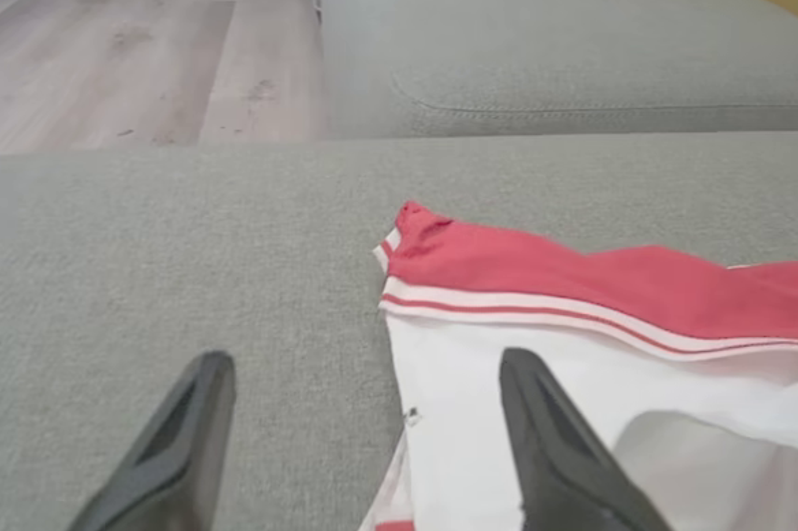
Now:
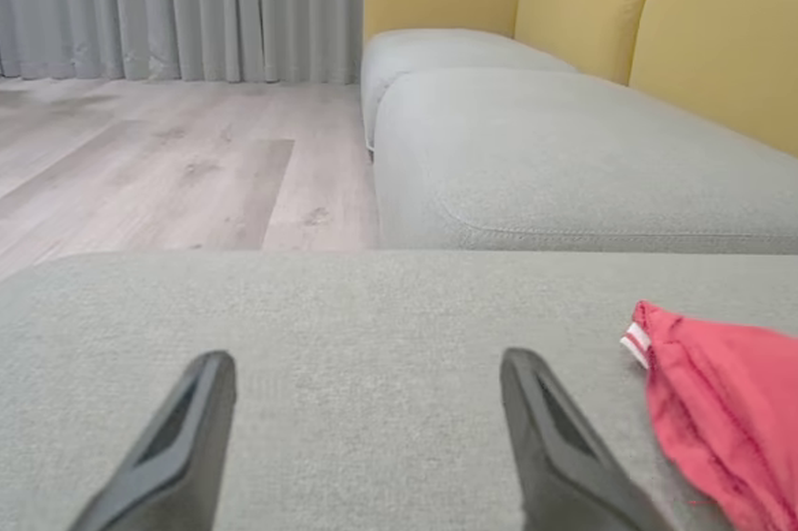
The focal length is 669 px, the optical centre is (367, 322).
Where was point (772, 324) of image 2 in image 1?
[778, 228]
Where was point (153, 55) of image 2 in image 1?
out of view
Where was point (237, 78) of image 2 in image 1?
out of view
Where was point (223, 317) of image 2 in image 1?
[115, 247]
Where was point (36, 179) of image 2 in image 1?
out of view
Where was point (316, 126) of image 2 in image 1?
out of view
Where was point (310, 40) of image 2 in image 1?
out of view
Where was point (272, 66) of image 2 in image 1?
out of view
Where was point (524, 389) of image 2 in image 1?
on the gripper
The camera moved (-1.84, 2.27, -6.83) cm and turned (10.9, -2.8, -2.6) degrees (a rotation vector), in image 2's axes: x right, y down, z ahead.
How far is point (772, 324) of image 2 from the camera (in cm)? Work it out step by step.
In image 1: (778, 228)
Lens distortion: small
Corrected for the turn = (778, 228) rotated by (-10.9, 2.8, 2.6) degrees = (823, 375)
Shift in x = 823 − 772 = 51 px
Pixels from centre = 823 − 367 = 456 px
Depth = (focal length × move right − pixels from centre × move ahead) ÷ shift = (669 × (-1.84) − 456 × (-6.83)) ÷ 51 = (-1230.96 − (-3114.48)) ÷ 51 = 1883.52 ÷ 51 = 36.9 cm
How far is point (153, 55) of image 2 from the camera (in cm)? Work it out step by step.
In image 1: out of view, so can't triangulate
Depth ≈ 345.1 cm
